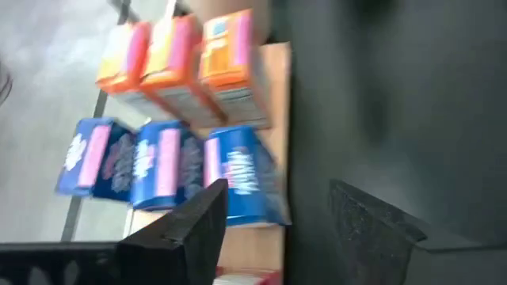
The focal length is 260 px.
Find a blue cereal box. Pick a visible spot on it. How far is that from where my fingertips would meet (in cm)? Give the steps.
Where the fingertips would meet: pixel (279, 189), depth ≈ 11.0 cm
Blue cereal box: pixel (96, 175), depth ≈ 21.9 cm
Forward = object depth - fingertip depth = 21.9 - 11.0 = 10.9 cm
Right of the fingertips ≈ -14.7 cm
Down from the fingertips ≈ 0.7 cm
Distance = √(forward² + right² + down²) = √(10.9² + (-14.7)² + 0.7²) = 18.3 cm
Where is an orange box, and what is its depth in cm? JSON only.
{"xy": [169, 83], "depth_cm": 24.2}
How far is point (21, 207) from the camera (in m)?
1.55
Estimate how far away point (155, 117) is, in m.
0.32
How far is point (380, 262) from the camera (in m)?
0.07
